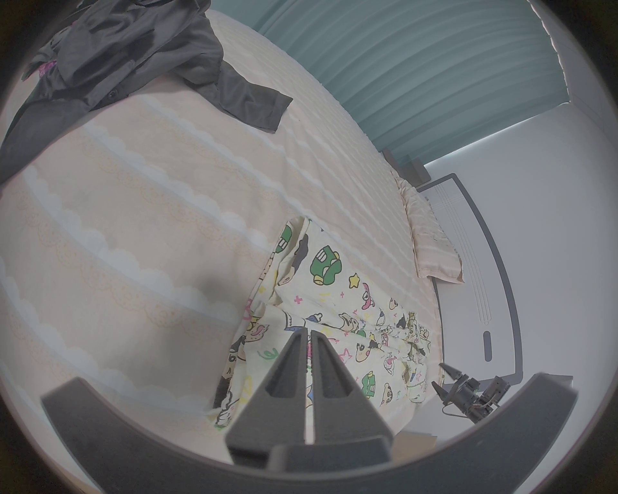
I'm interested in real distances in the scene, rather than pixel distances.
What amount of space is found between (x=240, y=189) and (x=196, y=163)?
0.179 feet

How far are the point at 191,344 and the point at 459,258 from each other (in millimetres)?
1216

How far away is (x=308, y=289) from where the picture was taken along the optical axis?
0.597 feet

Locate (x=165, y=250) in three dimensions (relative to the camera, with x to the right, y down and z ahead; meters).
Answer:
(-0.108, 0.003, 0.103)

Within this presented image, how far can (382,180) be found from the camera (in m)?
0.722

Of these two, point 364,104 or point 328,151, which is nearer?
point 328,151

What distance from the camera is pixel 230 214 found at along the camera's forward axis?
15.1 cm

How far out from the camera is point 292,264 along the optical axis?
0.163m

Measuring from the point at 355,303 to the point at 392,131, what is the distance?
5.231 ft

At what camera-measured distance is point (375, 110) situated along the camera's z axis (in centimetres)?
104.3

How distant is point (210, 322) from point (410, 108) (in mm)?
1698

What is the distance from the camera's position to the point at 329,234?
25.4 cm

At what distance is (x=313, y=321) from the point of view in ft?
0.546

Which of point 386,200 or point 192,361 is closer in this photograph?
point 192,361

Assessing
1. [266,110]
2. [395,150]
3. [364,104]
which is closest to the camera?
[266,110]

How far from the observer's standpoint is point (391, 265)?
0.413m

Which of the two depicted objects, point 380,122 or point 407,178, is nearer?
point 380,122

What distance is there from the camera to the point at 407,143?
4.152 feet

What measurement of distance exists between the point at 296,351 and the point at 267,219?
0.139 meters

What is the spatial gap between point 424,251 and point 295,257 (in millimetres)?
751

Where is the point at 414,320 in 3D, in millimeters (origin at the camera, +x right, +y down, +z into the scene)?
(291, 203, 390)

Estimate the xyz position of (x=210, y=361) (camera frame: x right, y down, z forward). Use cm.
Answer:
(-7.4, 8.6, 9.9)

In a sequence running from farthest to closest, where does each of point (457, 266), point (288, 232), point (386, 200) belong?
point (457, 266) → point (386, 200) → point (288, 232)
